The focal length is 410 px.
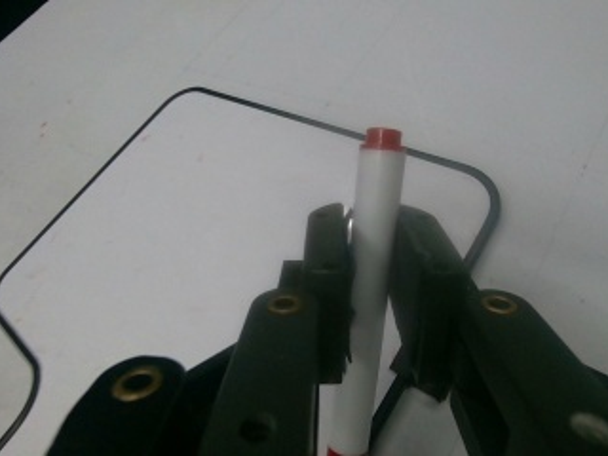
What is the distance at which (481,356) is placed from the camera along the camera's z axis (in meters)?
0.062

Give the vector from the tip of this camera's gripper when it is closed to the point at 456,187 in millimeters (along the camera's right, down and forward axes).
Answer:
(40, -22, 40)

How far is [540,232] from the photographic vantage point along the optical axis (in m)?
0.136

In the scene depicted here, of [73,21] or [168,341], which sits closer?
[168,341]

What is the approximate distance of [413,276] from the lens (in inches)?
3.14

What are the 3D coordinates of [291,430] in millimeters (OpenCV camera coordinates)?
(-1, 24, 48)

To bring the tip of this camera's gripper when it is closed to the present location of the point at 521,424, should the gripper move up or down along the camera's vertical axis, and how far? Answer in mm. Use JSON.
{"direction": "down", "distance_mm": 18}

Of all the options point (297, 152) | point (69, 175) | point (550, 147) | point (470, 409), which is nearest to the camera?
point (470, 409)

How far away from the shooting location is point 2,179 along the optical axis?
0.927 feet

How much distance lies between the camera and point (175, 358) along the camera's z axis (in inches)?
6.26

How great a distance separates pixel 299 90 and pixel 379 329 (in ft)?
0.525

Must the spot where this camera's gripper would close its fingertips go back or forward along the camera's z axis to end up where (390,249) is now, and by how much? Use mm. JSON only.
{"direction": "back", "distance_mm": 18}

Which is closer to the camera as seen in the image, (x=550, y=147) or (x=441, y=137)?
(x=550, y=147)

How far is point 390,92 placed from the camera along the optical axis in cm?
19.6

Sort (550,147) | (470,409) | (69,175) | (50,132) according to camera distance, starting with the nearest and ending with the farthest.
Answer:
(470,409) < (550,147) < (69,175) < (50,132)

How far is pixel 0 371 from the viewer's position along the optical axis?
0.637 ft

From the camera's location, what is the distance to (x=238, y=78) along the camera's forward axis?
248mm

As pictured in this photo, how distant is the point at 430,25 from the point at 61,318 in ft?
0.749

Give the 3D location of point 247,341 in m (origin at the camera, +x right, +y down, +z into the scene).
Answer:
(-0.009, 0.018, 0.065)

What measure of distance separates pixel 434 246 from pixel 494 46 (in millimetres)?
152

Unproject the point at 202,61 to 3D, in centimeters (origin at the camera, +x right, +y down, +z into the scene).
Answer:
(-6.5, -10.8, 27.2)

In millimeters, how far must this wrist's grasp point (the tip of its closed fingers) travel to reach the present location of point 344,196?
61

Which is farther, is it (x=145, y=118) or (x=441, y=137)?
(x=145, y=118)

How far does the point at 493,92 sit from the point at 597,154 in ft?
0.170

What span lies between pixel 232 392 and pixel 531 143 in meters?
0.150

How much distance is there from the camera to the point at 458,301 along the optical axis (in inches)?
2.88

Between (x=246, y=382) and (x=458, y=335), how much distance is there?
3.9cm
